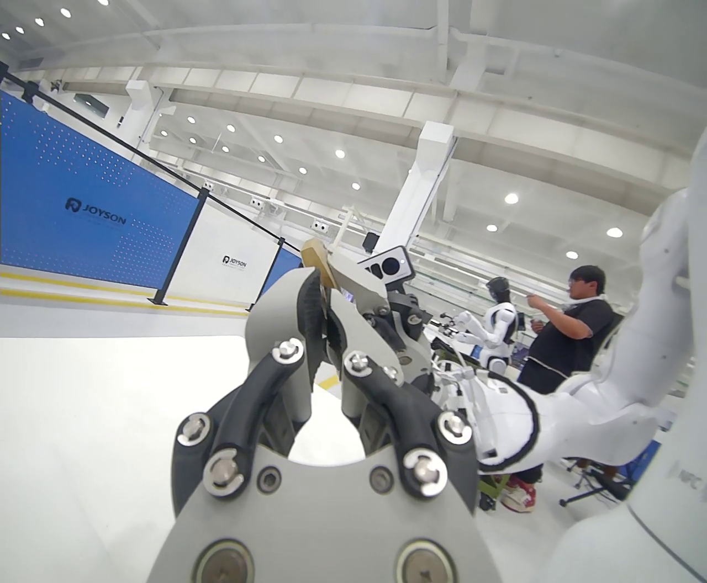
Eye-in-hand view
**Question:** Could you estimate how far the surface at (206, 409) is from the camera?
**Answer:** I'd estimate 0.414 m.

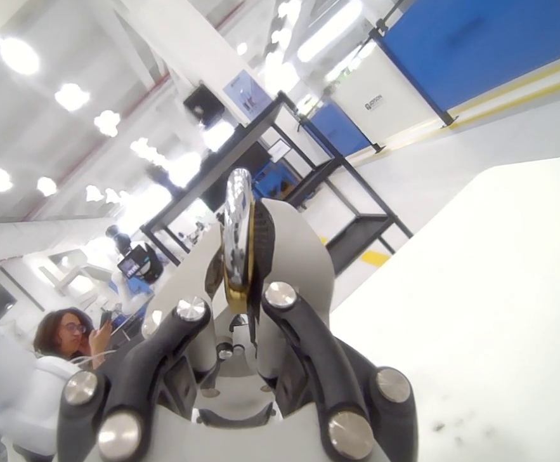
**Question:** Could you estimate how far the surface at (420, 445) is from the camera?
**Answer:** I'd estimate 0.298 m.

